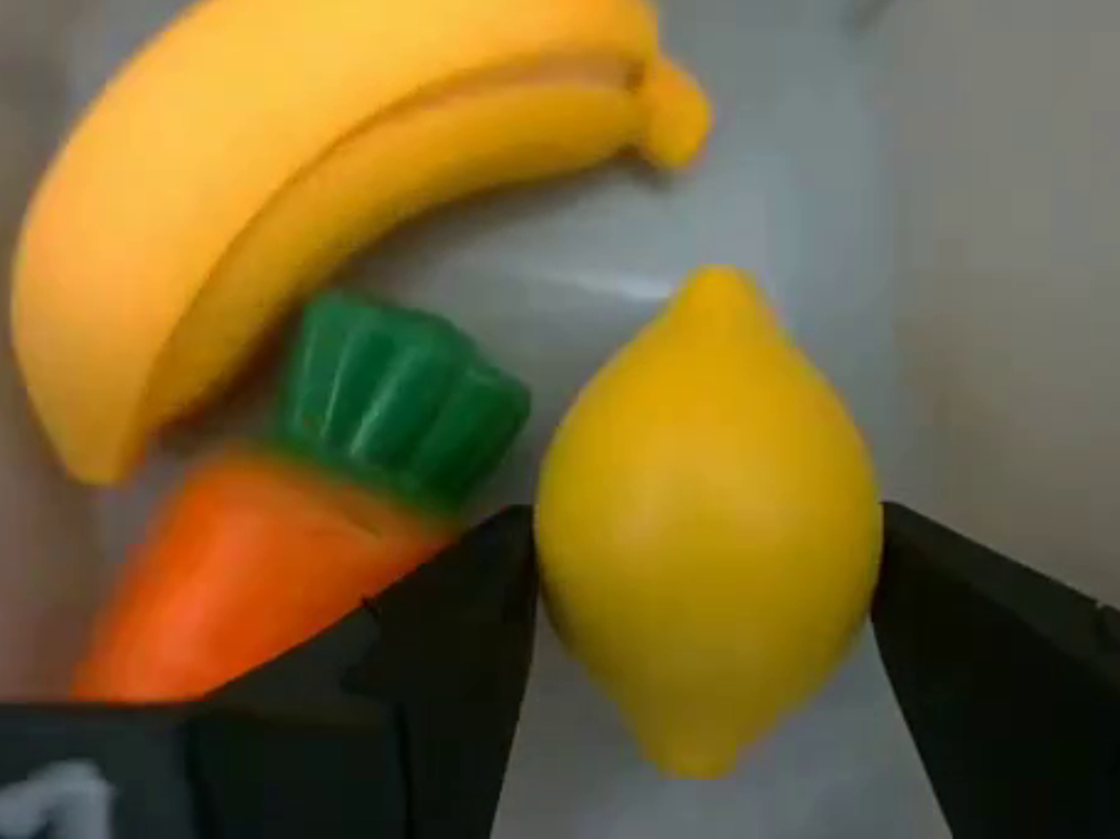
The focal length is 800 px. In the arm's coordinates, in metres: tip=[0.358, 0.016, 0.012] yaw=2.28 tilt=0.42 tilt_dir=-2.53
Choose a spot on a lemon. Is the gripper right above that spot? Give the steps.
Lemon: pixel (710, 544)
Spot straight below the gripper: (699, 536)
Gap right in the picture ≈ -0.002 m
Gap up in the picture ≈ 0.002 m
Picture right, in the arm's axes = (cos(yaw), sin(yaw)) = (cos(2.28), sin(2.28)) = (-0.651, 0.759)
Picture up, in the arm's axes = (-sin(yaw), cos(yaw)) = (-0.759, -0.651)
Move = gap right * picture right + gap up * picture up = -0.002 * (-0.651, 0.759) + 0.002 * (-0.759, -0.651) = (0.000, -0.003) m
Target = tip + move = (0.358, 0.016) + (0.000, -0.003) = (0.358, 0.013) m
Distance to move = sqrt(0.000^2 + (-0.003)^2) = 0.003 m
Lined up (within 0.02 m)? 0.003 < 0.02, so yes
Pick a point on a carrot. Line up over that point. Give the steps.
Carrot: pixel (252, 567)
Spot straight below the gripper: (699, 536)
Gap right in the picture ≈ -0.052 m
Gap up in the picture ≈ -0.001 m
Picture right, in the arm's axes = (cos(yaw), sin(yaw)) = (cos(2.28), sin(2.28)) = (-0.651, 0.759)
Picture up, in the arm's axes = (-sin(yaw), cos(yaw)) = (-0.759, -0.651)
Move = gap right * picture right + gap up * picture up = -0.052 * (-0.651, 0.759) + (-0.001) * (-0.759, -0.651) = (0.035, -0.039) m
Target = tip + move = (0.358, 0.016) + (0.035, -0.039) = (0.393, -0.023) m
Distance to move = sqrt(0.035^2 + (-0.039)^2) = 0.052 m
Lined up before the move (within 0.02 m)? 0.052 >= 0.02, so no
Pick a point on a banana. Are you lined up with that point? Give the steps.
Banana: pixel (299, 136)
Spot straight below the gripper: (699, 536)
Gap right in the picture ≈ -0.048 m
Gap up in the picture ≈ 0.047 m
Picture right, in the arm's axes = (cos(yaw), sin(yaw)) = (cos(2.28), sin(2.28)) = (-0.651, 0.759)
Picture up, in the arm's axes = (-sin(yaw), cos(yaw)) = (-0.759, -0.651)
Move = gap right * picture right + gap up * picture up = -0.048 * (-0.651, 0.759) + 0.047 * (-0.759, -0.651) = (-0.004, -0.067) m
Target = tip + move = (0.358, 0.016) + (-0.004, -0.067) = (0.354, -0.051) m
Distance to move = sqrt((-0.004)^2 + (-0.067)^2) = 0.067 m
Lined up (within 0.02 m)? 0.067 >= 0.02, so no
